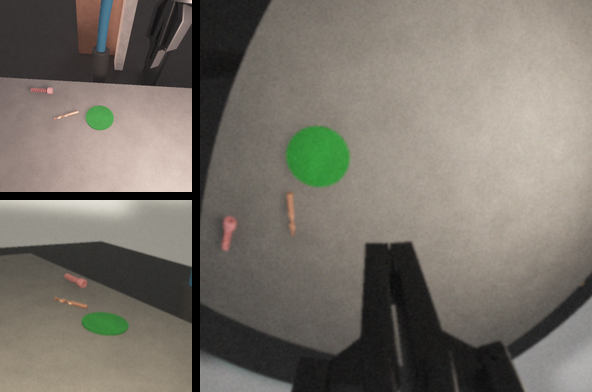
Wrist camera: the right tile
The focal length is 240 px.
Q: How far do the fingertips need to slide left or right to match up with the bolt near [229, 228], in cm? Digits only. Use signs: + is left.
A: +25.8
Q: How far are the gripper fingertips from the coaster near [318, 156], in cm? Digits only.
A: 28.4
Q: How far off is the drill bit near [291, 212] from the hand's fingertips, in cm? Digits only.
A: 33.0
Q: how far in front of the tool tip is the bolt near [229, 228], along the approach
I need it in cm. Digits only.
A: 25.3
